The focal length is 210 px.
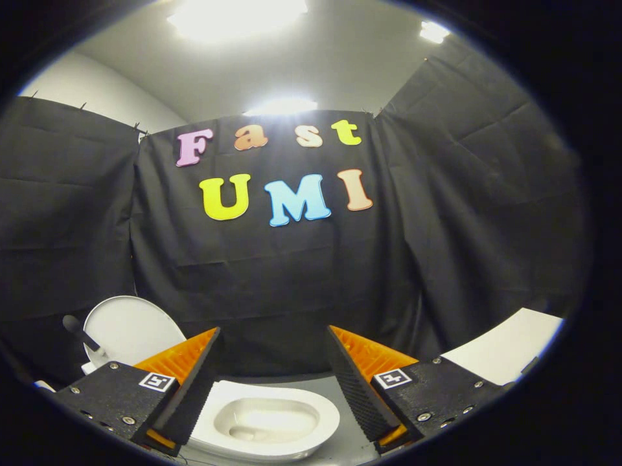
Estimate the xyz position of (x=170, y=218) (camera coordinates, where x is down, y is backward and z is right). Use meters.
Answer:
(-0.115, -1.117, -0.867)

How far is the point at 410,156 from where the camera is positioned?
1.185 meters

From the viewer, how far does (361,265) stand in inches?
48.93

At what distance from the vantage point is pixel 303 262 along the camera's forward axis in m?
1.206

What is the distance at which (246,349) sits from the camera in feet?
3.407

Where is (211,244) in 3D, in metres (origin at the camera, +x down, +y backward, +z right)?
(0.074, -1.150, -0.581)

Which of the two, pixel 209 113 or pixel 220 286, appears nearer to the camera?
pixel 220 286

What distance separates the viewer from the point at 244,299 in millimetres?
1104

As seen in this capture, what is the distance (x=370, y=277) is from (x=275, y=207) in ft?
2.483

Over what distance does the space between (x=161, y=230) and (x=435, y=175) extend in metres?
1.646

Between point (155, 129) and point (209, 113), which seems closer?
point (155, 129)

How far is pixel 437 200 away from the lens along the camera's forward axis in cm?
100.2

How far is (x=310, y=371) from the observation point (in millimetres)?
1060

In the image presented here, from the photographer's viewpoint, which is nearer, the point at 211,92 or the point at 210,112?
the point at 211,92

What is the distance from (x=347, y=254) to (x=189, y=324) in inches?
42.29

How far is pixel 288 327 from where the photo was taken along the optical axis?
3.608ft

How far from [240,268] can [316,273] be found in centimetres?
43.7
